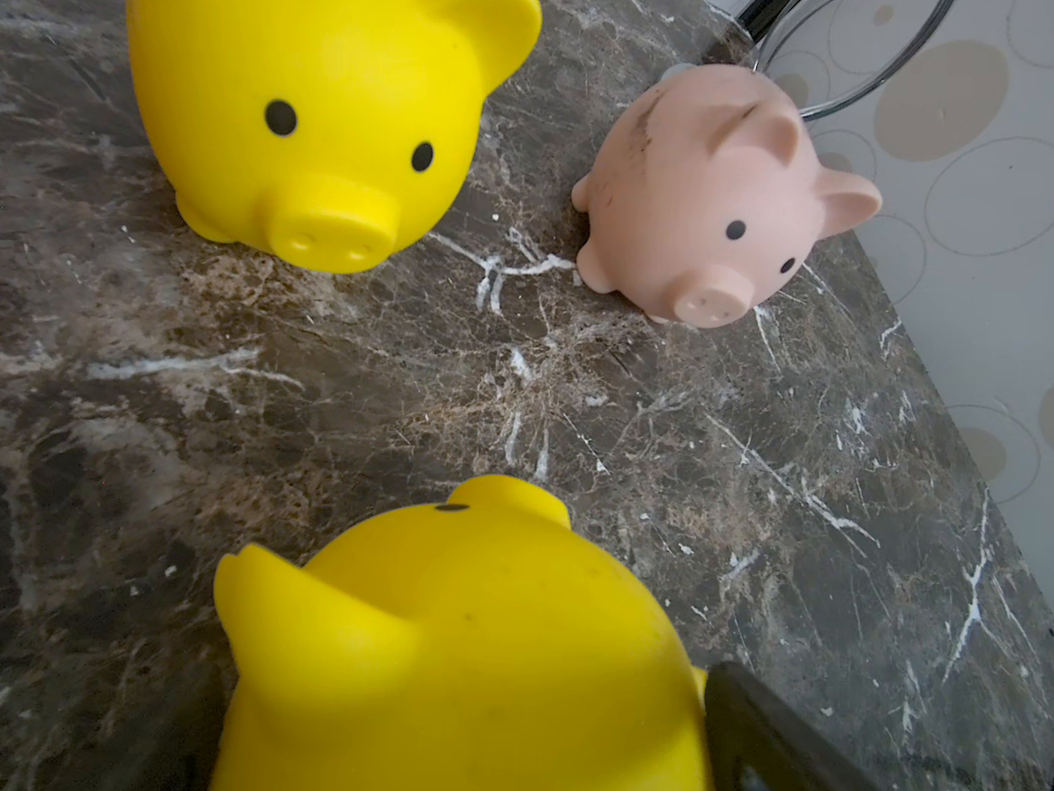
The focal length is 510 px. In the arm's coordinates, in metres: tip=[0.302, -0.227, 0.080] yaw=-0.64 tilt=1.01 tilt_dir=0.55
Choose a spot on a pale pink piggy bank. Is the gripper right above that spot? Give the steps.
Pale pink piggy bank: pixel (709, 194)
Where the gripper would land: (460, 691)
Error right in the image ~ 0.115 m
Error up in the image ~ 0.169 m
Image right, in the arm's axes = (cos(yaw), sin(yaw)) = (cos(-0.64), sin(-0.64)) = (0.802, -0.597)
Image up, in the arm's axes = (-sin(yaw), cos(yaw)) = (0.597, 0.802)
Move = error right * image right + error up * image up = 0.115 * (0.802, -0.597) + 0.169 * (0.597, 0.802) = (0.193, 0.067) m
Target = tip + move = (0.302, -0.227) + (0.193, 0.067) = (0.495, -0.160) m
Distance to move = sqrt(0.193**2 + 0.067**2) = 0.204 m
Lined up (within 0.02 m)? 0.204 >= 0.02, so no
